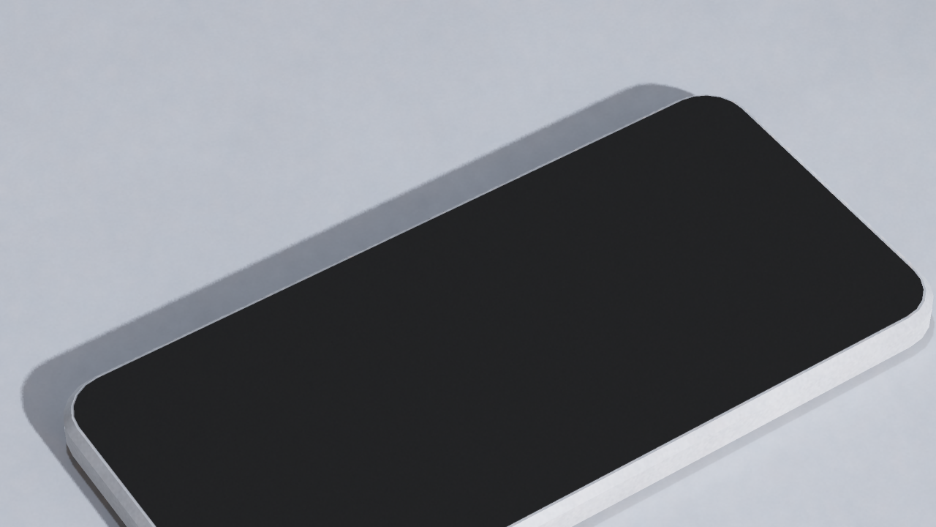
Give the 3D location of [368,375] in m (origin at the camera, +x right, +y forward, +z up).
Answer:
(-0.018, 0.566, -0.020)

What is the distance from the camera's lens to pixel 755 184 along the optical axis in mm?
600

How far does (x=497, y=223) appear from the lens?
59.2 centimetres

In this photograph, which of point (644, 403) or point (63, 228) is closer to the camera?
point (644, 403)

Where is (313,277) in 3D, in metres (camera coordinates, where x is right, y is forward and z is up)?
(-0.029, 0.583, -0.002)

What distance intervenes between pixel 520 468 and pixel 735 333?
5.1cm

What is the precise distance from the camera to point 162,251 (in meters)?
0.599

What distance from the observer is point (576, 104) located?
627 millimetres

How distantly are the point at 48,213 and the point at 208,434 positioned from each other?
72mm

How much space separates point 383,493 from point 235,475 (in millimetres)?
26

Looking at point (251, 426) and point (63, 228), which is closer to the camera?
point (251, 426)

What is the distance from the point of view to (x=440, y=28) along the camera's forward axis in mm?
643

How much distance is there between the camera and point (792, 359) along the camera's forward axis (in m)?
0.569

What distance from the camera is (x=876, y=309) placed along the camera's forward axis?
0.577 metres

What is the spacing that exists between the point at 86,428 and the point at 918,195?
169 mm

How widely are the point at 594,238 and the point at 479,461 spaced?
5.9 centimetres

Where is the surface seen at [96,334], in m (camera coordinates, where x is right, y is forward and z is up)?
(-0.069, 0.584, -0.013)

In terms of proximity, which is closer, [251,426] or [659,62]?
[251,426]

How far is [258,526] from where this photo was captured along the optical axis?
54.2cm

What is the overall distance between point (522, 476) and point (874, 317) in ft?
0.246

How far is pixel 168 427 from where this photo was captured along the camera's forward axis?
55.7cm
